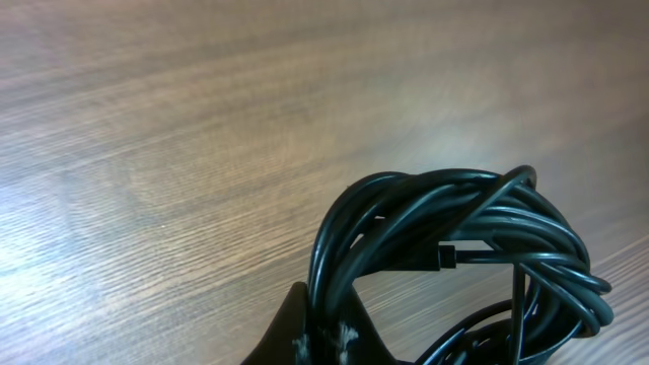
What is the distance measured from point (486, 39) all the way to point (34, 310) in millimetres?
408

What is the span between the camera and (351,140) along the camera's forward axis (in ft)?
0.859

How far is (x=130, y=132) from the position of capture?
21.8 centimetres

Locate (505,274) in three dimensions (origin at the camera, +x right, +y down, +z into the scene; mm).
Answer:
(159, 80, 288)

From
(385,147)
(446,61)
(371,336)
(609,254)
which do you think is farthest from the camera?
(609,254)

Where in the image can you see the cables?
(466, 243)

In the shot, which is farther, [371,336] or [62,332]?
[62,332]

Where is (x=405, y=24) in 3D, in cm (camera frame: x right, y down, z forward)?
(7.1, -14.0, 28.9)

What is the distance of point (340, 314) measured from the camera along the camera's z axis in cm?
7.6

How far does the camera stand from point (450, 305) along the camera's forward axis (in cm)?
26.9

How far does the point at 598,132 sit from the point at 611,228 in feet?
0.328

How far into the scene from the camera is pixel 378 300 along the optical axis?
0.253 meters

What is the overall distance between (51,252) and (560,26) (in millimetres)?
486

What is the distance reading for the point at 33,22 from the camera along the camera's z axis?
21.0 cm

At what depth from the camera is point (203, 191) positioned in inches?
8.93

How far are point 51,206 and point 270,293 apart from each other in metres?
0.148

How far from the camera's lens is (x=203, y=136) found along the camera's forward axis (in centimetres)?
23.1

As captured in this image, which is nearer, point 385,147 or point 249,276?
point 249,276
